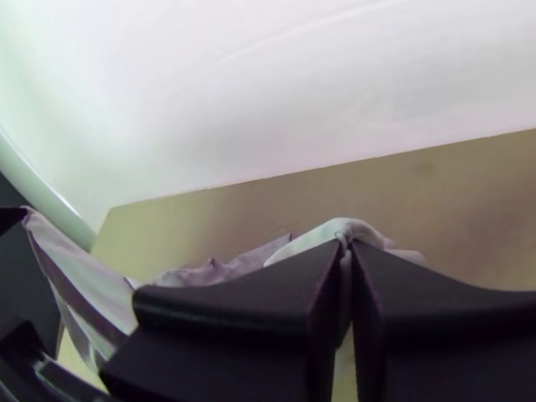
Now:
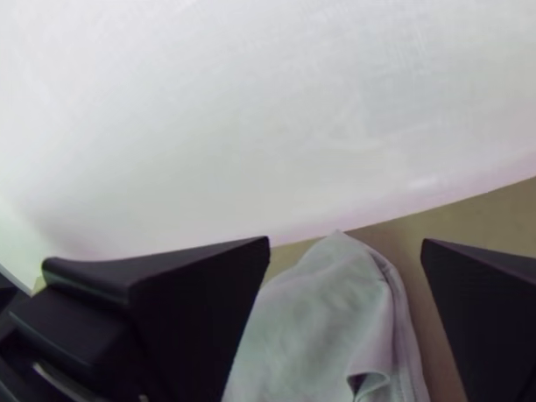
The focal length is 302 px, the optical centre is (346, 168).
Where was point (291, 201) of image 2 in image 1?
[375, 136]
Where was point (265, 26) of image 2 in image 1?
[384, 54]
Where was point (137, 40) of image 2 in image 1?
[317, 47]
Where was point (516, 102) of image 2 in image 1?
[492, 97]
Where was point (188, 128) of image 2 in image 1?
[333, 92]
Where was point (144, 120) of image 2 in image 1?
[307, 85]
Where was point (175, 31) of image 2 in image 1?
[340, 47]
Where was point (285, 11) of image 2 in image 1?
[393, 49]
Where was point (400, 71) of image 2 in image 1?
[438, 79]
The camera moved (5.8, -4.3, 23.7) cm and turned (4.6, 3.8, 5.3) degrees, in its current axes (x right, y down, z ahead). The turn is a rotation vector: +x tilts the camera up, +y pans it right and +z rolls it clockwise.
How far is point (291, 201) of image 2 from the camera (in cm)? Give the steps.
Match in image 1: (375, 136)
Lens distortion: small
With the camera's turn undone = (375, 136) rotated by (-4.6, -3.8, -5.3) degrees = (353, 159)
Parallax in x = 353 - 291 = 62 px
Pixels from centre = 353 - 346 = 7 px
Depth = (focal length * move right - pixels from centre * move ahead) / parallax = (302 * 5.8 - 7 * 23.7) / 62 = (1751.6 - 165.9) / 62 = 1585.7 / 62 = 25.6 cm
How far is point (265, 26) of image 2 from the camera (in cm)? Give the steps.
Match in image 1: (384, 54)
Lens distortion: too large to triangulate
Estimated depth ≈ 15.4 cm
